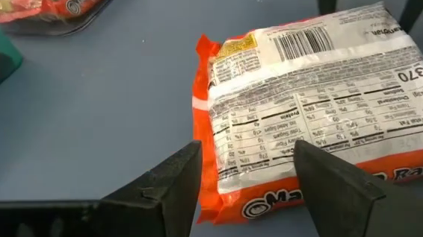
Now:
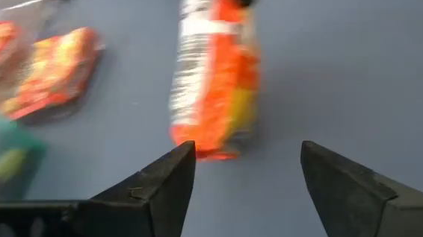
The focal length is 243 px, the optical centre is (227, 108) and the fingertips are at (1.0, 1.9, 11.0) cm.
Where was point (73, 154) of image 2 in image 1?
[47, 76]
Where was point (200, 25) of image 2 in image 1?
out of view
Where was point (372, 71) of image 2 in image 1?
out of view
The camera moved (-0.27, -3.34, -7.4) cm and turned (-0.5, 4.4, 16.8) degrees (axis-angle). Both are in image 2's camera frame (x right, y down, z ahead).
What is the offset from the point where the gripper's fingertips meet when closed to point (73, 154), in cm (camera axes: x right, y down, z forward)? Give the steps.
In image 1: (47, 76)
Lens distortion: small
Corrected for the turn = (47, 76) rotated by (0.5, -4.4, -16.8) degrees = (14, 131)
Disparity in x = 14 - 73 = -59 px
Pixels from centre = 14 - 227 = -213 px
Depth = (focal length × move right - pixels from centre × move ahead) / disparity = (243 × (-0.27) - (-213) × (-7.4)) / (-59) = (-65.61 - 1576.2) / (-59) = -1641.81 / (-59) = 27.8 cm
Right of the camera ≈ -17.8 cm
Down from the camera ≈ 5.4 cm
Offset = (right, down, depth) - fingertips = (-17.8, 5.4, 27.8) - (1.0, 1.9, 11.0) = (-18.8, 3.5, 16.8) cm
Would the fingertips close on that exact spot? no
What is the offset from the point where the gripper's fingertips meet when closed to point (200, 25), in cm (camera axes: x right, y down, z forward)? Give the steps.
In image 1: out of view, so can't triangulate
Depth ≈ 13.1 cm
Right of the camera = (x - centre x) × depth / focal length = (200 - 227) × 13.1 / 243 = -1.5 cm
Down from the camera = (y - centre y) × depth / focal length = (25 - 108) × 13.1 / 243 = -4.5 cm
Offset = (right, down, depth) - fingertips = (-1.5, -4.5, 13.1) - (1.0, 1.9, 11.0) = (-2.5, -6.4, 2.1) cm
Would the fingertips close on that exact spot? no
